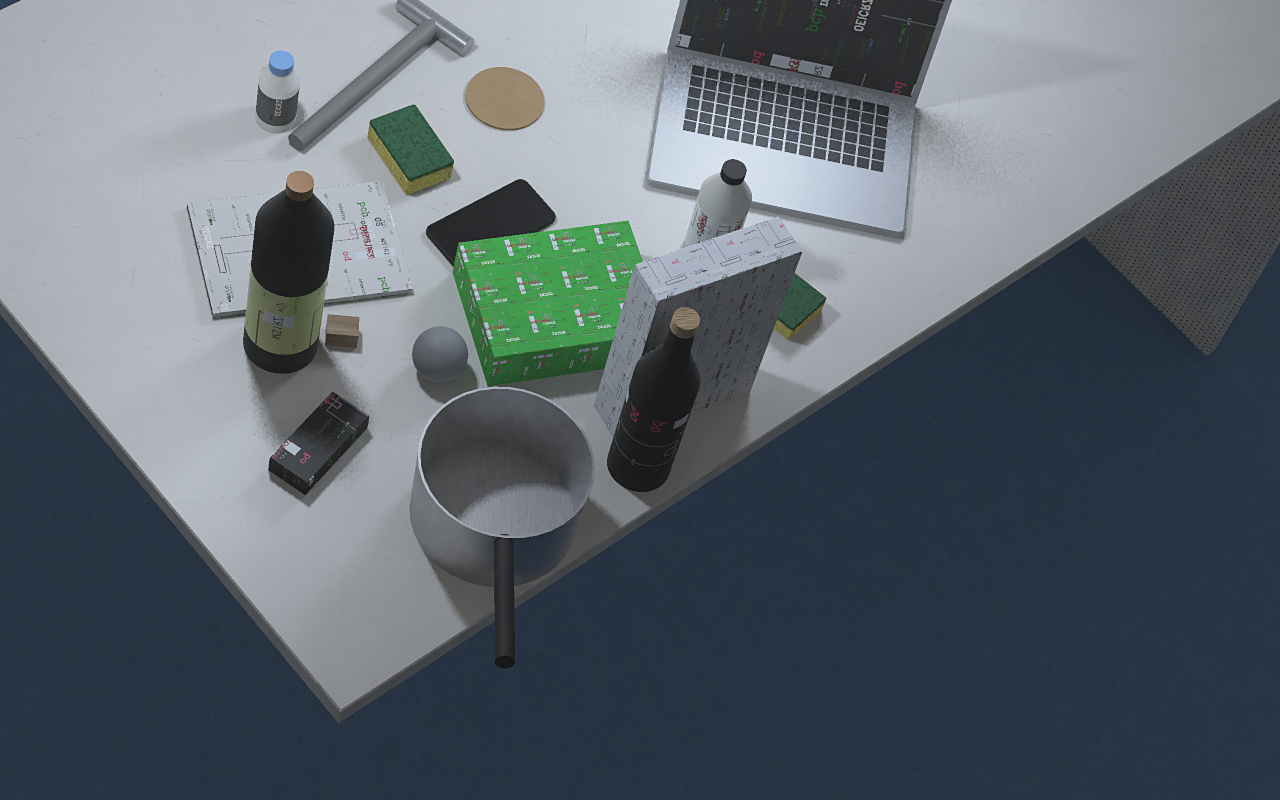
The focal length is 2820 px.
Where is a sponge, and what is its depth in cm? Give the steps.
Position in the image: (410, 149)
Opposite edges: (386, 114), (434, 183)
Size in pixels = sqrt((434 - 386)**2 + (183 - 114)**2) = 84 px
Real size ~ 10.9 cm
Depth = focal length * real size / size in pixels = 2820 * 10.9 / 84 = 365.9 cm
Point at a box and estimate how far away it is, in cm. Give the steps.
Position in the image: (318, 443)
Opposite edges: (300, 426), (337, 460)
Size in pixels = sqrt((337 - 300)**2 + (460 - 426)**2) = 50 px
Real size ~ 5.9 cm
Depth = focal length * real size / size in pixels = 2820 * 5.9 / 50 = 332.8 cm
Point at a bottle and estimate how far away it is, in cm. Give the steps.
Position in the image: (720, 204)
Opposite edges: (697, 199), (746, 215)
Size in pixels = sqrt((746 - 697)**2 + (215 - 199)**2) = 52 px
Real size ~ 6.2 cm
Depth = focal length * real size / size in pixels = 2820 * 6.2 / 52 = 336.2 cm
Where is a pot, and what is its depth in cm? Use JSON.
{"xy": [500, 493], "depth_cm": 325.7}
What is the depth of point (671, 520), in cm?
426.2
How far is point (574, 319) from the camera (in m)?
3.34
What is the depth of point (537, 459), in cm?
329.2
